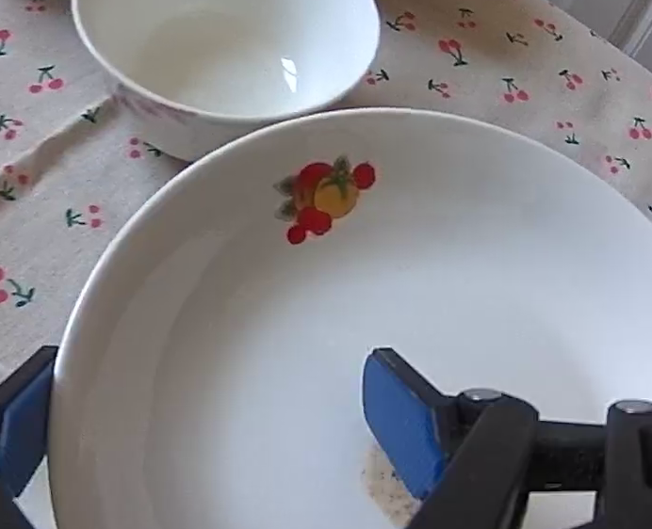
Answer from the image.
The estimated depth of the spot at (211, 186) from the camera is 16.3 centimeters.
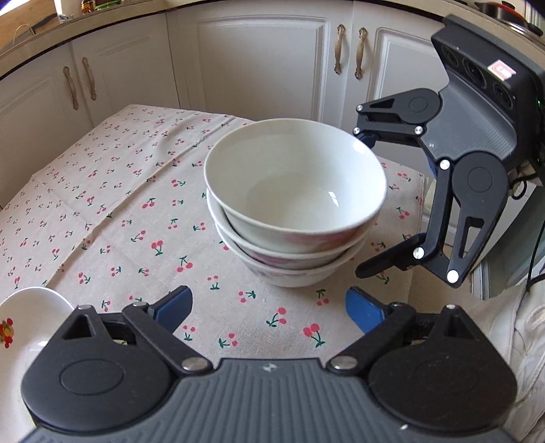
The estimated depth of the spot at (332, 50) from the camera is 52.7 centimeters.
